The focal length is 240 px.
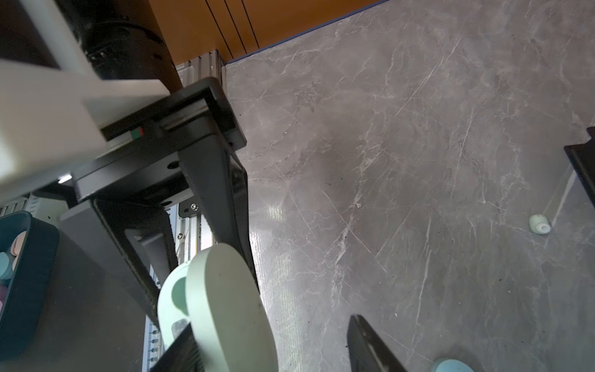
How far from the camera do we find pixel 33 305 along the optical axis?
0.384 m

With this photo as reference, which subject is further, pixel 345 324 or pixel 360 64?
pixel 360 64

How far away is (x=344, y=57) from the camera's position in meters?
0.495

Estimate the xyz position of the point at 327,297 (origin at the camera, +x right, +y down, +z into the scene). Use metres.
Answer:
(0.037, 0.137, 0.323)

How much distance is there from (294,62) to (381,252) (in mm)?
396

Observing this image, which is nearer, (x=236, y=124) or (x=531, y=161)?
(x=236, y=124)

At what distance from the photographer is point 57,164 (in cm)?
4.7

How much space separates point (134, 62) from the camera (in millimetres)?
124

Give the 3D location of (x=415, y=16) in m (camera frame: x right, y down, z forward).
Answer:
(0.227, -0.310, 0.500)

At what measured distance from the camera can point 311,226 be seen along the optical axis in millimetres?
367

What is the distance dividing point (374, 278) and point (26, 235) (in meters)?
0.579

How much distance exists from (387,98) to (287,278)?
1.058ft

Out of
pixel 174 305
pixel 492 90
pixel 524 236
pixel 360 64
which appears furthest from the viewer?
pixel 360 64

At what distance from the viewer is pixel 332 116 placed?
44.3cm

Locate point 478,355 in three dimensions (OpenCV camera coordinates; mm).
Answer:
(189, 168, 273)

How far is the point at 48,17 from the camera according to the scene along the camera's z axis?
0.187 feet

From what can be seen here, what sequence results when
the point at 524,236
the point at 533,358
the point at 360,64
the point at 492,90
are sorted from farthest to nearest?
the point at 360,64, the point at 492,90, the point at 524,236, the point at 533,358

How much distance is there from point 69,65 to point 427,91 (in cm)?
46.8

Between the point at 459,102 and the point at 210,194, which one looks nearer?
the point at 210,194

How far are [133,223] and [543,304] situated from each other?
39.6 centimetres

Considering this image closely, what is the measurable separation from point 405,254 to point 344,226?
0.083 m

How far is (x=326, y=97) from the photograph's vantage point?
1.517ft

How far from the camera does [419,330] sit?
0.291 m
